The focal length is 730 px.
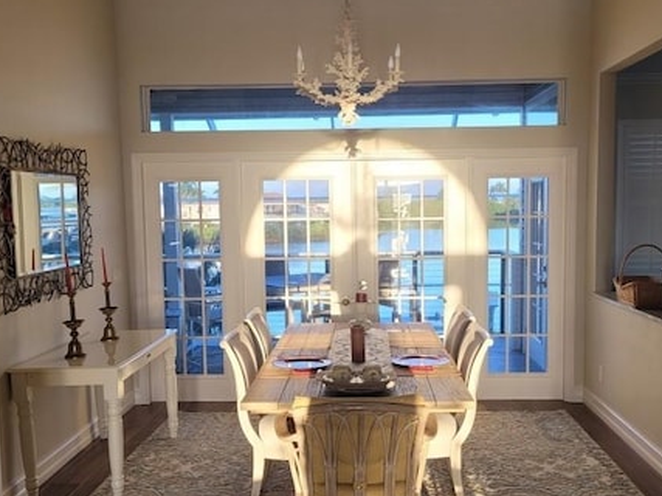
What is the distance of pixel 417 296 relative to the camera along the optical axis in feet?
19.6

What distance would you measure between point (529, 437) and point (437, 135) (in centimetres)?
243

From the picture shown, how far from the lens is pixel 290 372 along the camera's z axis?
372cm

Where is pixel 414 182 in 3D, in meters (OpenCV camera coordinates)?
(0.68, -0.53, 5.89)

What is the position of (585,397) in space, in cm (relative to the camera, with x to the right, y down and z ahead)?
(205, 121, 574)

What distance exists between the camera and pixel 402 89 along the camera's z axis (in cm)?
585

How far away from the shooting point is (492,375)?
593cm

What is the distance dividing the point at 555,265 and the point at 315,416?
12.3ft

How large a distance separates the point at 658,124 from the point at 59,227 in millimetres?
5009

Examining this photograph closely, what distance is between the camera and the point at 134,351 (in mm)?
4484

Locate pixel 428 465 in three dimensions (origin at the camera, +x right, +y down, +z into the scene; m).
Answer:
(0.59, 1.31, 4.34)

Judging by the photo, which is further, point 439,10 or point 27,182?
point 439,10

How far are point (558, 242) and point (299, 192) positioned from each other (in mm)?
2131

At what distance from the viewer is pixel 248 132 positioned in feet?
19.5

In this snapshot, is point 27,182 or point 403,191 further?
point 403,191

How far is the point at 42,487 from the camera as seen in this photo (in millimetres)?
4264

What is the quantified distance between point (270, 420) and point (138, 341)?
1.42 m

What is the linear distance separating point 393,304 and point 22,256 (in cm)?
288

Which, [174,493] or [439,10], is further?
[439,10]

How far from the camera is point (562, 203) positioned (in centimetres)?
579

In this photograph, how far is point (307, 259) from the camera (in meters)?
6.02
